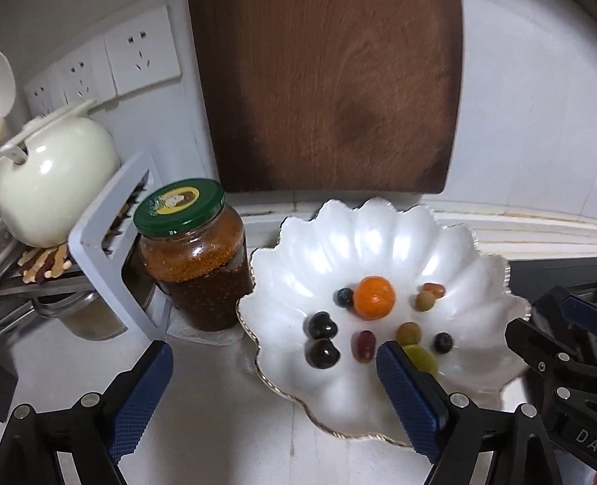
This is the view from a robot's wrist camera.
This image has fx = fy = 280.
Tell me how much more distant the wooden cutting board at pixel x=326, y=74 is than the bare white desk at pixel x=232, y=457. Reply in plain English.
Seen from the camera, the wooden cutting board at pixel x=326, y=74 lies further off than the bare white desk at pixel x=232, y=457 by about 5.0 cm.
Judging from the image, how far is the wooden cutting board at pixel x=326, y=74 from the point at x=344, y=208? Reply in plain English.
The direct distance between the wooden cutting board at pixel x=326, y=74 and the point at x=344, y=208 works out to 16.4 cm.
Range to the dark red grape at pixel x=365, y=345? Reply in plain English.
The distance between the lens and the dark red grape at pixel x=365, y=345 is 24.2 cm.
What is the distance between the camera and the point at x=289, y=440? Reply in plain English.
The picture puts the point at x=289, y=440 at a depth of 19.4 cm.
